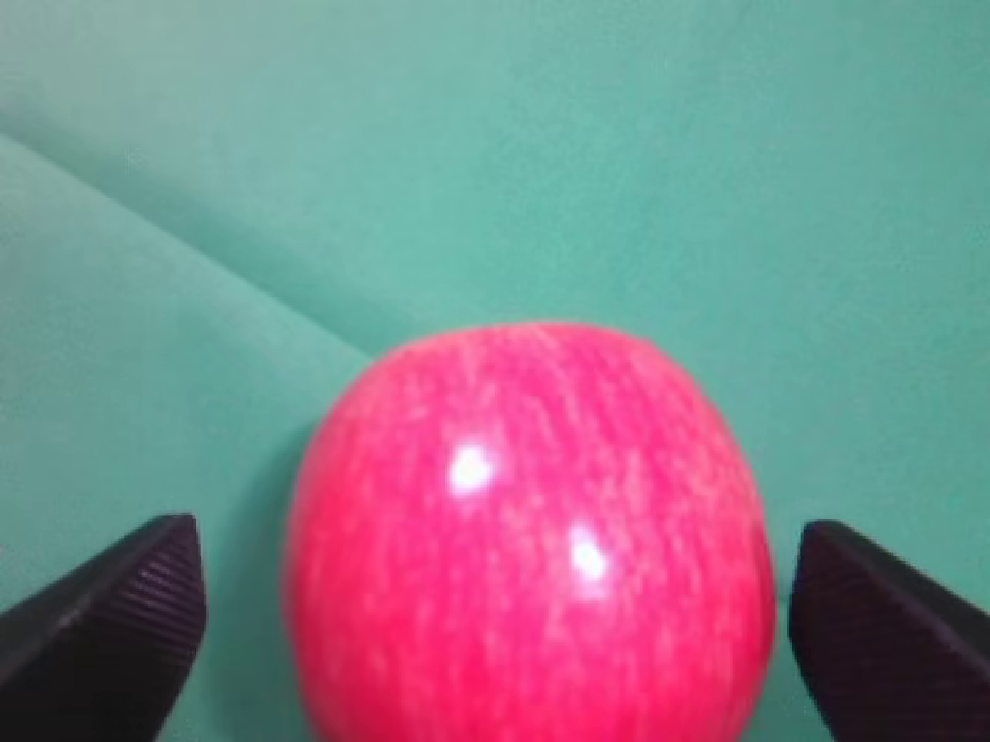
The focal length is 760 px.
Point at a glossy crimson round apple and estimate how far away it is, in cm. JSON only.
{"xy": [528, 560], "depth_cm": 8.8}
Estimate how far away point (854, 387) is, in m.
0.17
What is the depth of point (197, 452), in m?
0.17
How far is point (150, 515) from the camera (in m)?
0.16
